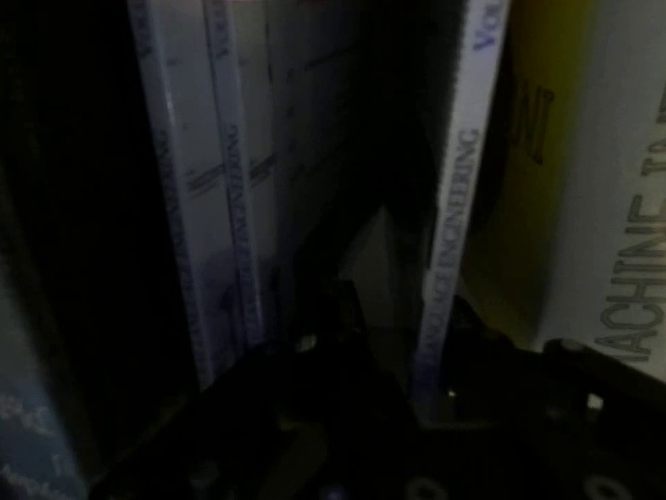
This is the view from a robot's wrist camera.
### Estimate the distance between the camera and the surface at (651, 144). (in inches) Answer in JSON.
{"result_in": 4.5}

### How far back from the surface at (436, 332) is the surface at (518, 132) along the optical axis in inches? Answer in JSON.
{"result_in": 1.0}

### The surface at (658, 363) — depth in inches? Answer in JSON.
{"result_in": 5.5}

### Need the farther of the surface at (38, 304) and the surface at (540, 64) from the camera. Answer in JSON.
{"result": "surface at (540, 64)"}

### Give the depth of the surface at (642, 271) relative to the camera. (in inches) Answer in JSON.
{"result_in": 5.1}

